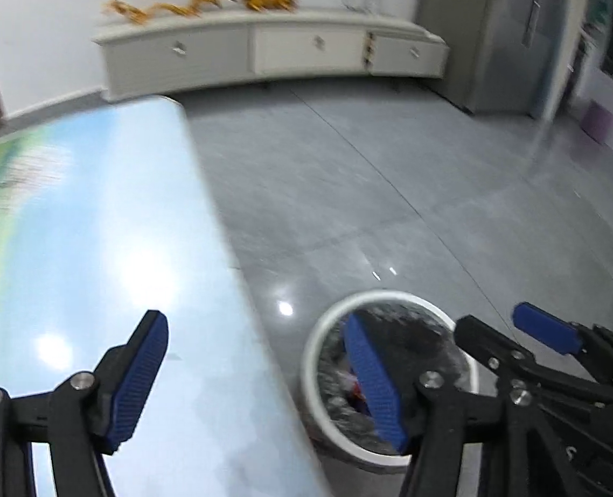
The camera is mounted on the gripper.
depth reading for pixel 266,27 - 45.1 inches.
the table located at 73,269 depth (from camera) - 7.9 inches.
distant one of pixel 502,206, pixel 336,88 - Pixel 336,88.
